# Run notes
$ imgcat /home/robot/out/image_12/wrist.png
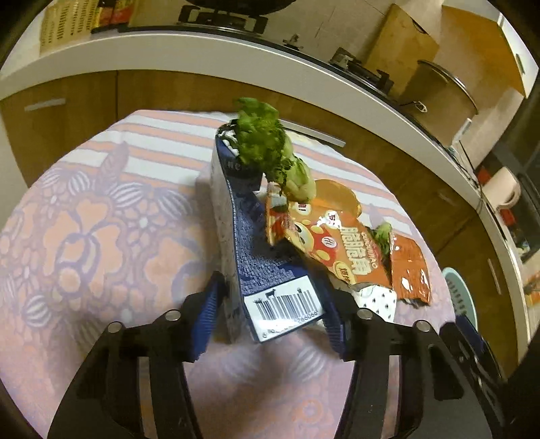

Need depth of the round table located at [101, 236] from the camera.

It's roughly 113 mm from the lens.

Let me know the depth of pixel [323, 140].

Close to 307 mm.

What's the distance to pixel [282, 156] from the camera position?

Approximately 100 mm.

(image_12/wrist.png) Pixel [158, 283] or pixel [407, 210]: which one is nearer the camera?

Going with pixel [158, 283].

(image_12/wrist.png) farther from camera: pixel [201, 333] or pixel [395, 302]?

It would be pixel [395, 302].

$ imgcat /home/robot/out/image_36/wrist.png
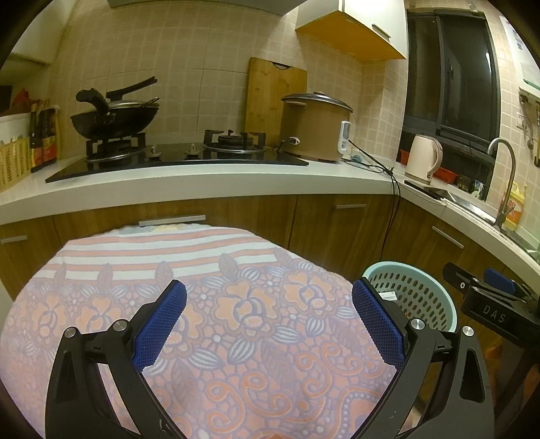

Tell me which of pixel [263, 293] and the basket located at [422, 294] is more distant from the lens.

That's the basket located at [422, 294].

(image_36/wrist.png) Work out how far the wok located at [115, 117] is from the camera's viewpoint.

About 370 mm.

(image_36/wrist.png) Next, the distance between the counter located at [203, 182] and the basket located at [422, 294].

About 613 mm, straight-line.

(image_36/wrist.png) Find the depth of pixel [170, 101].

Approximately 717 mm.

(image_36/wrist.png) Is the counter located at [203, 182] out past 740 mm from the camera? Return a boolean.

false

